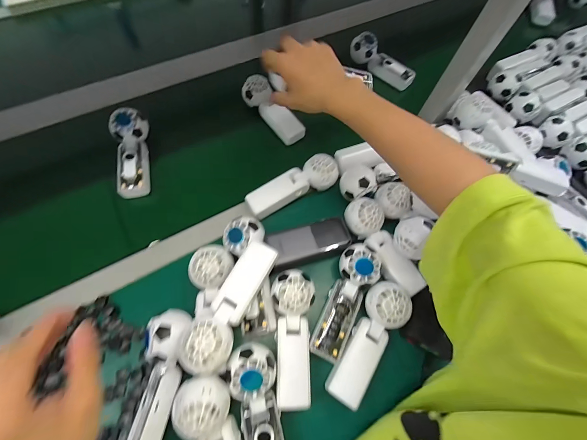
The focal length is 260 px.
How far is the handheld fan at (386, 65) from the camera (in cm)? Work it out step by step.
Edge pixels: (353, 38), (407, 87)
Physical size ≈ 17.4 cm
Apparent size = √((407 - 353)² + (87 - 38)²) = 73 px
Distance from the camera = focal length × physical size / apparent size = 260 × 17.4 / 73 = 62.0 cm
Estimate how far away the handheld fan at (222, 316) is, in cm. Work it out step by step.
Edge pixels: (257, 241), (191, 374)
Physical size ≈ 19.1 cm
Apparent size = √((257 - 191)² + (374 - 241)²) = 148 px
Distance from the camera = focal length × physical size / apparent size = 260 × 19.1 / 148 = 33.6 cm
